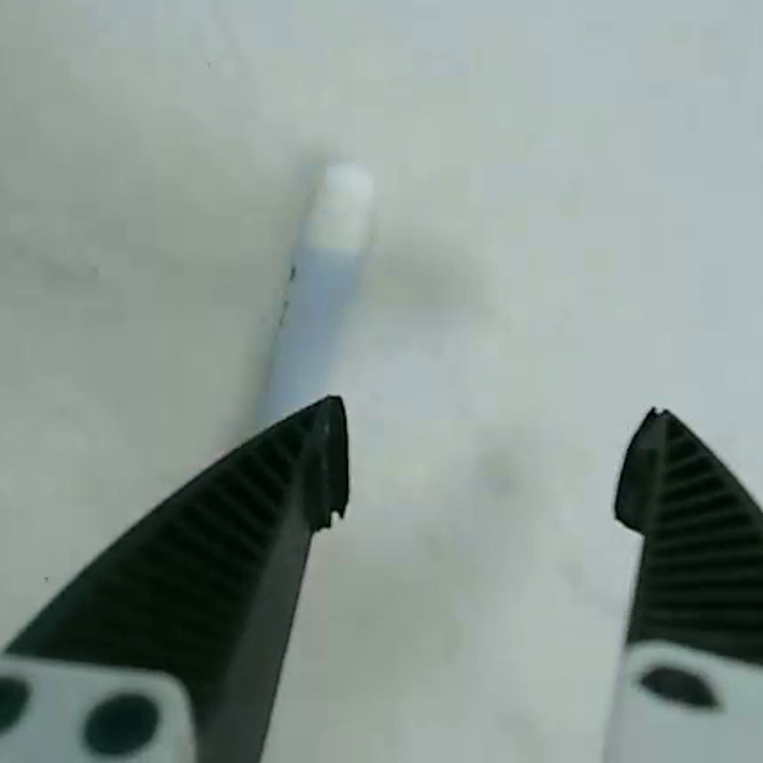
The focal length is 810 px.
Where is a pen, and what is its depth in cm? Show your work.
Location: (317, 272)
Opposite edges: (287, 289), (347, 307)
Apparent size = sqrt((347 - 287)^2 + (307 - 289)^2) = 63 px
Physical size ≈ 1.3 cm
Distance from the camera = focal length * physical size / apparent size = 810 * 1.3 / 63 = 16.7 cm
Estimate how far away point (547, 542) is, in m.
0.184
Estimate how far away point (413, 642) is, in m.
0.192
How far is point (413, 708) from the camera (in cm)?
20.3
